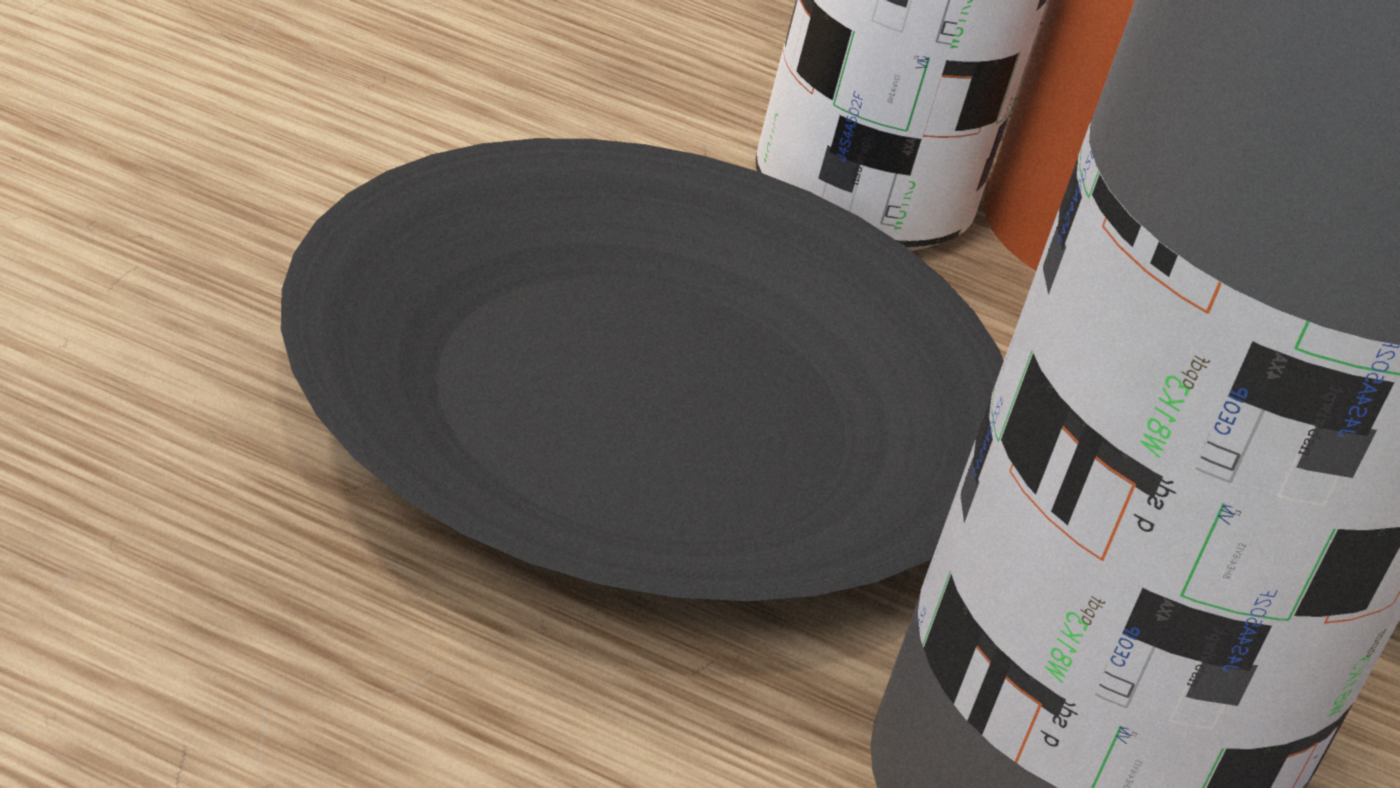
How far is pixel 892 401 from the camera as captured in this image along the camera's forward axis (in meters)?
0.556

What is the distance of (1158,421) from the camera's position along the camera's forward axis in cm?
36.7

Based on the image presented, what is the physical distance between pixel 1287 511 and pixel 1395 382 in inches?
1.20

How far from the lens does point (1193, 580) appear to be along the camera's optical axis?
37.9cm

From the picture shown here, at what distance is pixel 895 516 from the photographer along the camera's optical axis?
51.2cm

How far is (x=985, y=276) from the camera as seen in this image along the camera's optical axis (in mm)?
631

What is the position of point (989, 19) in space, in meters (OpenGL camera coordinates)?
(0.078, 0.101, -0.580)

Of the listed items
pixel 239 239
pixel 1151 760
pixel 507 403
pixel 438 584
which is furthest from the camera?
pixel 239 239

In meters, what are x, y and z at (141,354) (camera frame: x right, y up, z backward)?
(-0.136, 0.010, -0.524)

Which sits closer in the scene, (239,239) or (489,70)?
(239,239)

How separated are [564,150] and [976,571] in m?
0.226

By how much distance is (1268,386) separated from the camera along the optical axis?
354 mm

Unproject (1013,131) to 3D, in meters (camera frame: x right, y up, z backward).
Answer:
(0.093, 0.078, -0.641)

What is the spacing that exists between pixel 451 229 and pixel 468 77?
0.106 meters

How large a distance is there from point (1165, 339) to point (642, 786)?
15.4 cm

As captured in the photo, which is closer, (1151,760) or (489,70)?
(1151,760)

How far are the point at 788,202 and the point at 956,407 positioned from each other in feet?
0.288

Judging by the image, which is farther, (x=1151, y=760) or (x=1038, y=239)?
(x=1038, y=239)

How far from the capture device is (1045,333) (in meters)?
0.388

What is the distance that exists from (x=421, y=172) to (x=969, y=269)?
0.544 feet

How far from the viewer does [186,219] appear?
0.572 meters

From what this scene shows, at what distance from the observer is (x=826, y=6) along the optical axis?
1.942 feet

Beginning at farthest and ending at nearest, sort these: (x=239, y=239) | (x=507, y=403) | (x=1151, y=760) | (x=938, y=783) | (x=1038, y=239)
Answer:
(x=1038, y=239)
(x=239, y=239)
(x=507, y=403)
(x=938, y=783)
(x=1151, y=760)
